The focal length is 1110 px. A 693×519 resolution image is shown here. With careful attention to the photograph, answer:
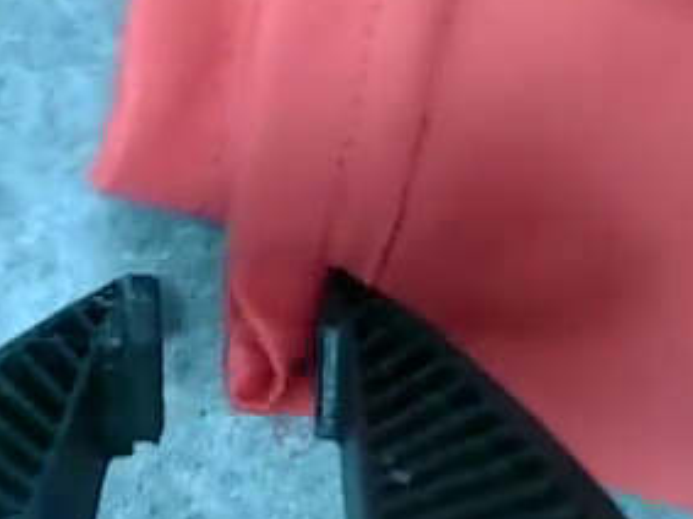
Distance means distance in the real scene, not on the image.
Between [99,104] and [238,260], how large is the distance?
0.073 feet

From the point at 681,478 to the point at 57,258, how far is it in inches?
3.05

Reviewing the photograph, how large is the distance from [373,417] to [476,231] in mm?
28

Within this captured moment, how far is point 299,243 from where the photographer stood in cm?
11.8

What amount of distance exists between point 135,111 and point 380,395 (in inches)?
1.44

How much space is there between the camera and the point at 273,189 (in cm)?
11.5

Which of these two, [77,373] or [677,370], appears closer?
[77,373]

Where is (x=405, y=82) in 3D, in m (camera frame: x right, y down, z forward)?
(0.006, -0.018, 0.111)

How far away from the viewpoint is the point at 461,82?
112 millimetres

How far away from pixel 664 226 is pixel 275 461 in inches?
2.02

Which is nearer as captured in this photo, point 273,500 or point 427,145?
point 427,145

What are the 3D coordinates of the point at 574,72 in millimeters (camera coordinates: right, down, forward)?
(22, -19, 113)

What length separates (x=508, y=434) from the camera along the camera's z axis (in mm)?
101

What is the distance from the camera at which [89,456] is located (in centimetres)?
10.9

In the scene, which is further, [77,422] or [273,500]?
[273,500]

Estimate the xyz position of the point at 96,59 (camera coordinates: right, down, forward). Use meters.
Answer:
(-0.025, -0.020, 0.109)

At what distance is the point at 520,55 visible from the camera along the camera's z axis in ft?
0.36

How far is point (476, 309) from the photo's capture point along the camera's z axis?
0.13 metres

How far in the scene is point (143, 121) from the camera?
111 mm

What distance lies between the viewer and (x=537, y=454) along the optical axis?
0.10 meters
